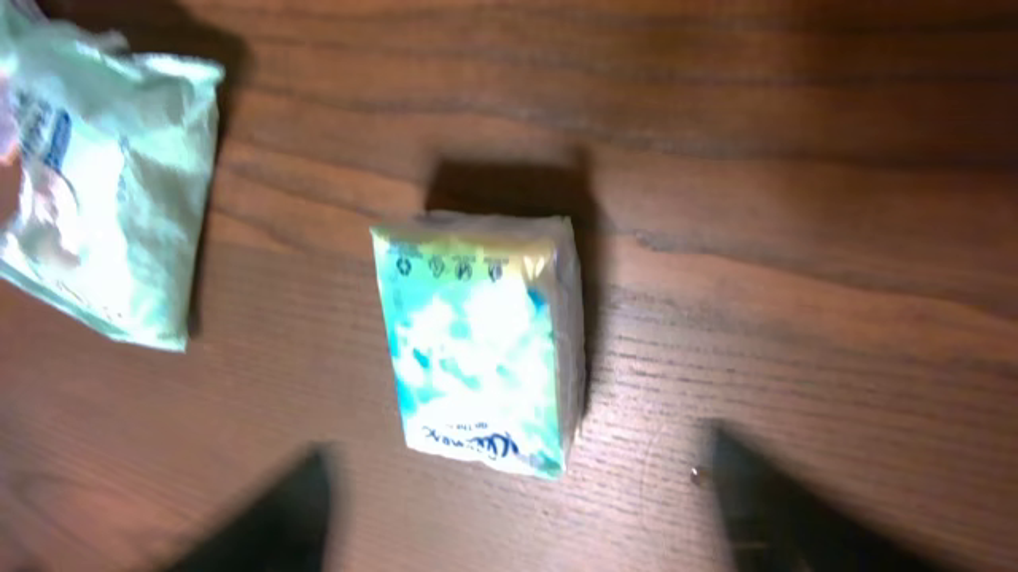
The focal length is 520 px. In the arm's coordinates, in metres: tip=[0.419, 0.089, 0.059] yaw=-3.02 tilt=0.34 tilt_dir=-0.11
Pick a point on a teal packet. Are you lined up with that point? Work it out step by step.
Teal packet: pixel (107, 110)
Going straight down, the gripper lands at: (554, 375)
Error right in the picture ~ -0.136 m
Error up in the picture ~ 0.061 m
Picture right, in the arm's axes = (cos(yaw), sin(yaw)) = (cos(-3.02), sin(-3.02)) = (-0.993, -0.121)
Picture up, in the arm's axes = (-sin(yaw), cos(yaw)) = (0.121, -0.993)
Move = error right * picture right + error up * picture up = -0.136 * (-0.993, -0.121) + 0.061 * (0.121, -0.993) = (0.142, -0.044) m
Target = tip + move = (0.419, 0.089) + (0.142, -0.044) = (0.561, 0.045) m
Distance to move = sqrt(0.142**2 + (-0.044)**2) = 0.149 m
Lined up (within 0.02 m)? 0.149 >= 0.02, so no
